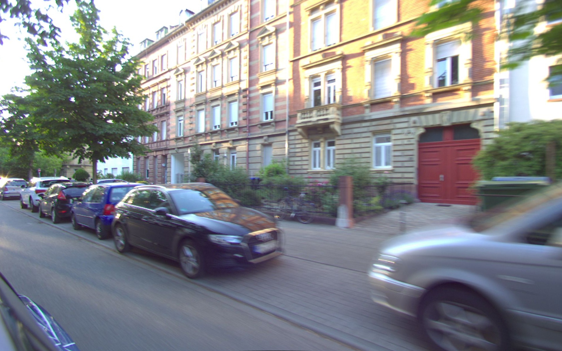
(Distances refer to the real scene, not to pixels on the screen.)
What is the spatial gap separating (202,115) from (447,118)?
751 inches

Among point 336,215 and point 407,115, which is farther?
point 407,115

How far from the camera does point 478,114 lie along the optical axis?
1229 centimetres

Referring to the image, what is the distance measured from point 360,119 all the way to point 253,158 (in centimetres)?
847

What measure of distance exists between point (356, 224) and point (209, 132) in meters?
17.8

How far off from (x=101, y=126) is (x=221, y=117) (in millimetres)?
11044

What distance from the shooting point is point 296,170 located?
18.6 m

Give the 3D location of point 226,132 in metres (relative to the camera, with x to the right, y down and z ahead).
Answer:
(-3.93, -3.22, 23.10)

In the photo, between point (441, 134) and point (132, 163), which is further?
point (132, 163)

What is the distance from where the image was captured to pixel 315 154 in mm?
18311

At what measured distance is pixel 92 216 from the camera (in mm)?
7845

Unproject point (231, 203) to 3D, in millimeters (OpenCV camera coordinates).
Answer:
(-943, 586, 6064)

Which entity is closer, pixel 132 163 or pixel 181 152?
pixel 181 152

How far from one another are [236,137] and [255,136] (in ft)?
6.19

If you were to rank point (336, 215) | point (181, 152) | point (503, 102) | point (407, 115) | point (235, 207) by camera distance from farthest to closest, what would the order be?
point (181, 152), point (407, 115), point (503, 102), point (336, 215), point (235, 207)

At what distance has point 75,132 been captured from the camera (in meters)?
13.1

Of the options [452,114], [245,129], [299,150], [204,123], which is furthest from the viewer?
[204,123]

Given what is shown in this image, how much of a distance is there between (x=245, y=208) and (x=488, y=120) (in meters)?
11.7

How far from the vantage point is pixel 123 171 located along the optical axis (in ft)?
121

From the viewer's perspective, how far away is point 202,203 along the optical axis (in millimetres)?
6600

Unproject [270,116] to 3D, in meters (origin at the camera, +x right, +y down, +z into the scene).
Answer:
(-0.47, -3.98, 20.71)

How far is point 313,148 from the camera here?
18418 mm

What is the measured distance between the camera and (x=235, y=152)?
902 inches
